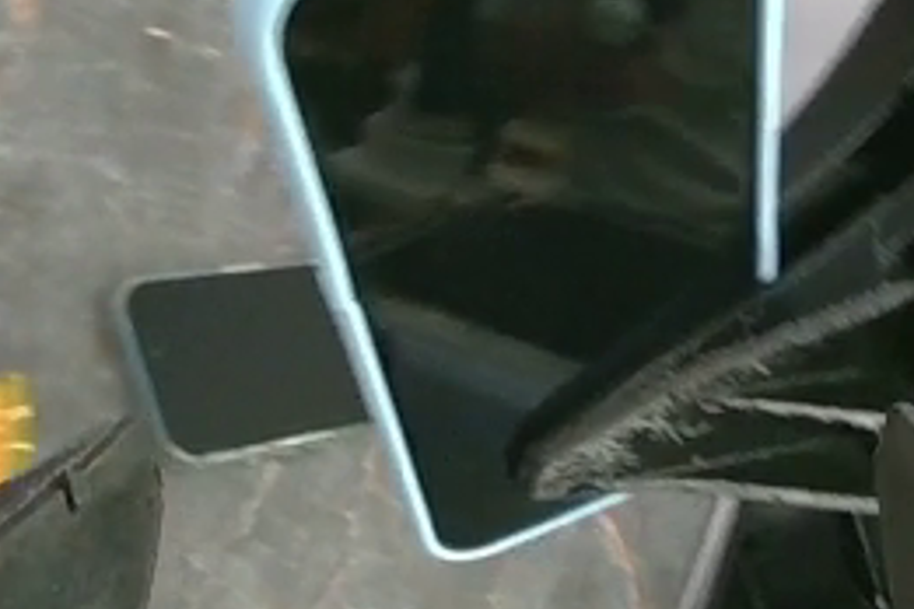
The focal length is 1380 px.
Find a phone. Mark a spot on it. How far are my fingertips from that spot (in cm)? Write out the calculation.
Where the fingertips would meet: at (519, 449), depth ~ 14.9 cm
Phone: at (509, 36), depth ~ 18.6 cm
Ahead = object depth - fingertip depth = 18.6 - 14.9 = 3.7 cm
Right of the fingertips ~ -0.2 cm
Down from the fingertips ~ -5.1 cm
Total distance = sqrt(ahead**2 + right**2 + down**2) = sqrt(3.7**2 + (-0.2)**2 + (-5.1)**2) = 6.3 cm
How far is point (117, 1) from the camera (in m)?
0.568
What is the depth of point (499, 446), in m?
0.255
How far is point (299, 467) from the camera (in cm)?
51.3
